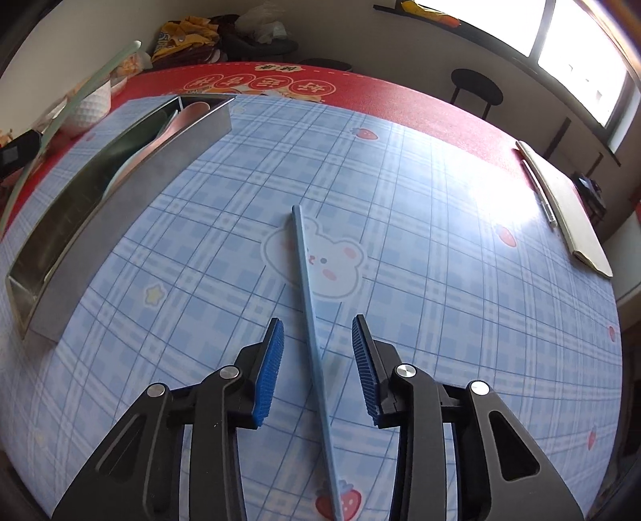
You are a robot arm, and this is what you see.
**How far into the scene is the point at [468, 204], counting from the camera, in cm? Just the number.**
20.0

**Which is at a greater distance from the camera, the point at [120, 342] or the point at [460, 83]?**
point at [460, 83]

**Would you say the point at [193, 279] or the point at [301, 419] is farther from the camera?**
point at [193, 279]

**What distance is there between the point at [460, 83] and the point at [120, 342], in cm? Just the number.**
124.1

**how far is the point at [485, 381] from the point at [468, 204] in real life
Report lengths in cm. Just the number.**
16.0

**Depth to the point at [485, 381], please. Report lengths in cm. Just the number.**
12.1

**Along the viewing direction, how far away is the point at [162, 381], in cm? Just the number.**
11.0

